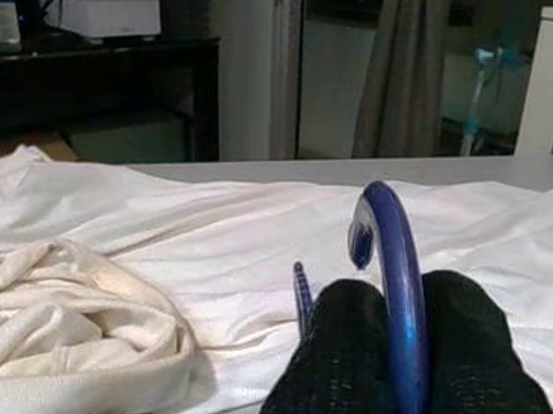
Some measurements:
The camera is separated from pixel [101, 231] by 20.7 inches.
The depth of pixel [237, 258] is 19.8 inches.
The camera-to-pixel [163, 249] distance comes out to 20.3 inches.
